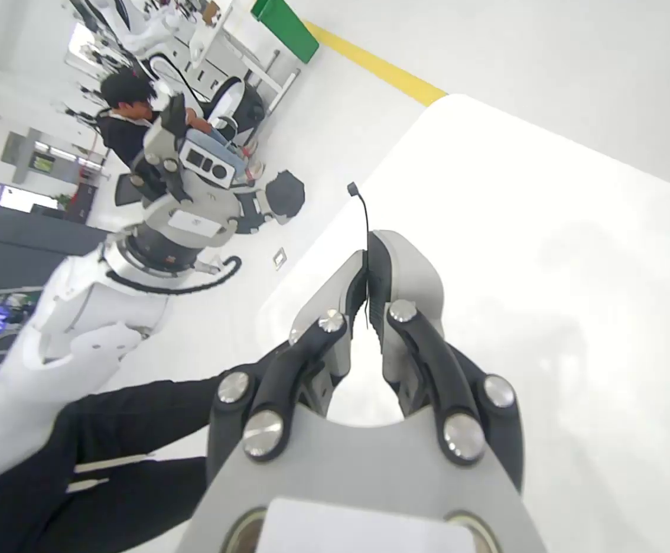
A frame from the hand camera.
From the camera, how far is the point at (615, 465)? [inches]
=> 8
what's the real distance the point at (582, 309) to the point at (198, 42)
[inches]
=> 114
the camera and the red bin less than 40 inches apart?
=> No red bin in view
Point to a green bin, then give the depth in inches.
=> (285, 32), 75 inches
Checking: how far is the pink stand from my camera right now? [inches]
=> No pink stand visible
